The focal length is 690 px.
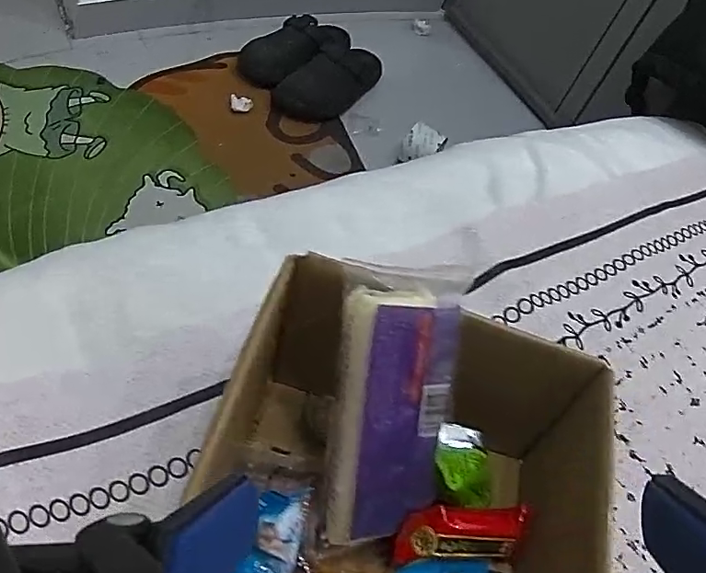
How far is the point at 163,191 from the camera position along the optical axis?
0.98 meters

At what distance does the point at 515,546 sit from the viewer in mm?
289

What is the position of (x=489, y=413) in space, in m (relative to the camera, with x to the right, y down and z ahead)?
(0.064, 0.060, 0.318)

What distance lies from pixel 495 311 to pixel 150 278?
0.20m

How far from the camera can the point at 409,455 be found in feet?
0.88

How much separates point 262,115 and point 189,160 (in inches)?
7.07

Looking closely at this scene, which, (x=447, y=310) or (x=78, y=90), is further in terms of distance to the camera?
(x=78, y=90)

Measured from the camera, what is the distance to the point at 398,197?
445mm

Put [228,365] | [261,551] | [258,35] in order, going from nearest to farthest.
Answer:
1. [261,551]
2. [228,365]
3. [258,35]

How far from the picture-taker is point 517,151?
1.671 feet

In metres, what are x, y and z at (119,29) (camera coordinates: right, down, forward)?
(-0.457, -0.487, 1.192)

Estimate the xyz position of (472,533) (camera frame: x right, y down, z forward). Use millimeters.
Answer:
(50, 107, 279)

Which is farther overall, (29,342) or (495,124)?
(495,124)

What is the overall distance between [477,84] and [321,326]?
1.24m

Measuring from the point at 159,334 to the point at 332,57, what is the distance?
3.167ft

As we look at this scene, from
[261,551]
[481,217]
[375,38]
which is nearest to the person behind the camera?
[261,551]

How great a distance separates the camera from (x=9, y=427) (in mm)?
287

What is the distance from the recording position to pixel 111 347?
33.1cm

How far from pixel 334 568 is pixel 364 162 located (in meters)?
0.94

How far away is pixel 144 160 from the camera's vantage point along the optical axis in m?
1.01

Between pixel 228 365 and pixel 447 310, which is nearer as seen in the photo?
pixel 447 310

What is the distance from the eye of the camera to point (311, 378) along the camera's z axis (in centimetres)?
32.9

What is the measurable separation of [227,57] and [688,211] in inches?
37.29
